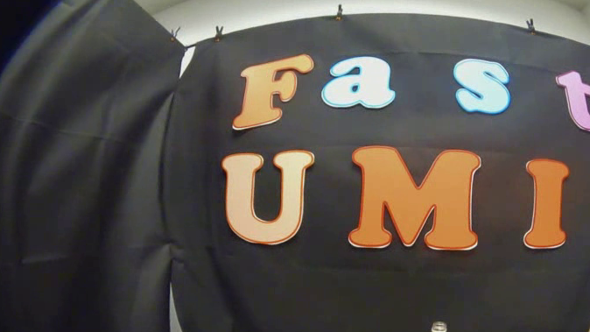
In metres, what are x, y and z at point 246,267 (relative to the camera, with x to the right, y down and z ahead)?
(-0.169, 0.349, 0.826)

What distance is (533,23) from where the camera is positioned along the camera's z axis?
0.676 meters

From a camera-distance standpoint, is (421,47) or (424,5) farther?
(424,5)

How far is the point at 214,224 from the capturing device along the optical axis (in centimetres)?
90.1

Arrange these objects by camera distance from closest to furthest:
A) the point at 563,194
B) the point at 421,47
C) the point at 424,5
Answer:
1. the point at 563,194
2. the point at 421,47
3. the point at 424,5

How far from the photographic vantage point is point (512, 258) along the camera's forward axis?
1.785 feet

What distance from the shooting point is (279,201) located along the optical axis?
824 mm

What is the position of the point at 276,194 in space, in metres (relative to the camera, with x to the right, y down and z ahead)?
(-0.057, 0.095, 0.831)

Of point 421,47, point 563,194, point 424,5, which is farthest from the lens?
point 424,5

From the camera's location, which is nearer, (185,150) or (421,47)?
(421,47)

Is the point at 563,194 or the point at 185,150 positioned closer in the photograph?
the point at 563,194

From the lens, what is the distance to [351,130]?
0.784 metres

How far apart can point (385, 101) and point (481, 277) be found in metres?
0.640

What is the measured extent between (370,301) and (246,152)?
0.638 m

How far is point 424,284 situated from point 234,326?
0.704 meters

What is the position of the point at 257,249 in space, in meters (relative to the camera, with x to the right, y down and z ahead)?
(-0.123, 0.279, 0.820)

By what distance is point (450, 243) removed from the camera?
63.1 cm

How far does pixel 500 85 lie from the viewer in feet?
2.143

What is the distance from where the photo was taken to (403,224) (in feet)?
2.245

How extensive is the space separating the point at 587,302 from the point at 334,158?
3.231ft

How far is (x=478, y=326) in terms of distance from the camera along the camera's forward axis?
53.8 centimetres

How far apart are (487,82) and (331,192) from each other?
0.607 meters

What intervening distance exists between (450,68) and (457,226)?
54.6 centimetres
